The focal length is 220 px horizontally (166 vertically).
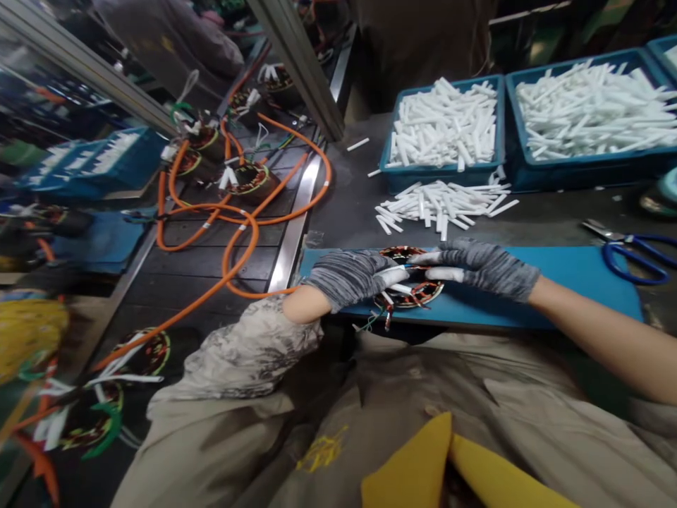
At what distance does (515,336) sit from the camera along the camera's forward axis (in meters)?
0.39

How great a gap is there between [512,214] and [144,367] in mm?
740

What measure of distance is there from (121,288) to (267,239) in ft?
1.53

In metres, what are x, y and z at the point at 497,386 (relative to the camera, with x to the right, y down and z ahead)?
(0.181, 0.199, 0.233)

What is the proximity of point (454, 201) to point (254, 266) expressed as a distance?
0.45 metres

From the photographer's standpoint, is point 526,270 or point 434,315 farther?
point 434,315

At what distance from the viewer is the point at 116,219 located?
0.81m

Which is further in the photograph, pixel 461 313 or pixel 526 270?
pixel 461 313

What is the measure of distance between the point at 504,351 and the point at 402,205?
0.39 m

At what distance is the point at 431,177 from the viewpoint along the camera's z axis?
14.45 inches

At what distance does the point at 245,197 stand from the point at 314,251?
1.035 ft

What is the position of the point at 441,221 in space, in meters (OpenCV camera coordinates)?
(0.185, -0.078, 0.381)

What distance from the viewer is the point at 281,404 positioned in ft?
0.92

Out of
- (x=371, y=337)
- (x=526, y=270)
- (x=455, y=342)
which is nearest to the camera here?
(x=526, y=270)

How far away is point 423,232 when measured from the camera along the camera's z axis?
400mm

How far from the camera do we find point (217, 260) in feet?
1.96

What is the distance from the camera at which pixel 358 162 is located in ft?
1.81

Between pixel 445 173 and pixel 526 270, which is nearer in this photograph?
pixel 526 270

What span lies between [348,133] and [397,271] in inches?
22.37

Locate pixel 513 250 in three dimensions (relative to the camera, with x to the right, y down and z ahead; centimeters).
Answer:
(28.8, -0.7, 33.8)

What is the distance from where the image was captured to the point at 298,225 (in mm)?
520

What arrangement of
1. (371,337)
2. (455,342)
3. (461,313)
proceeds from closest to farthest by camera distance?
(461,313)
(455,342)
(371,337)

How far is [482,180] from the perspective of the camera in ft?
1.18
